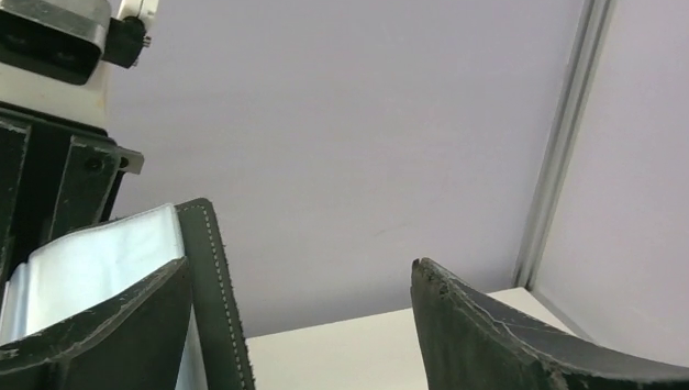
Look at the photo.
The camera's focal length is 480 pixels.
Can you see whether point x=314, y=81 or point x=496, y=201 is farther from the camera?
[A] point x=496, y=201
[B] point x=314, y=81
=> A
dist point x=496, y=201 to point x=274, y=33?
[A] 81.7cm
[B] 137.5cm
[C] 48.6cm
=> C
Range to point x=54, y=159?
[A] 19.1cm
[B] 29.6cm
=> A
